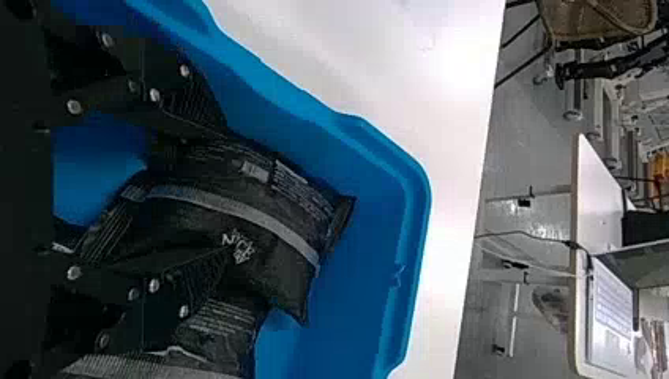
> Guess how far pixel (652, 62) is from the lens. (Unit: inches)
97.0 inches
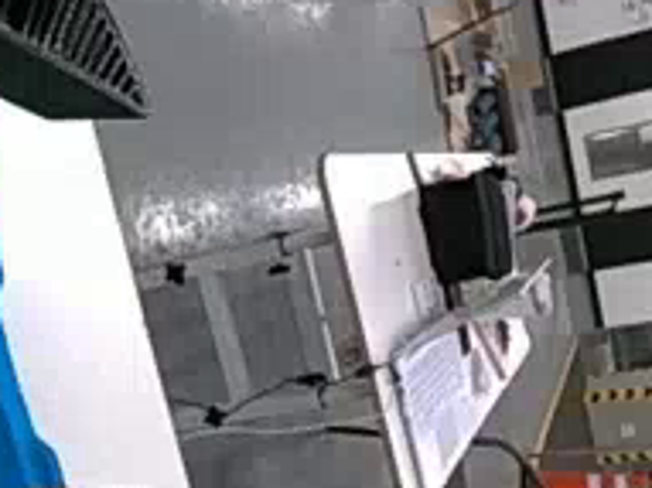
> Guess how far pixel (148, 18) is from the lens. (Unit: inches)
81.1 inches
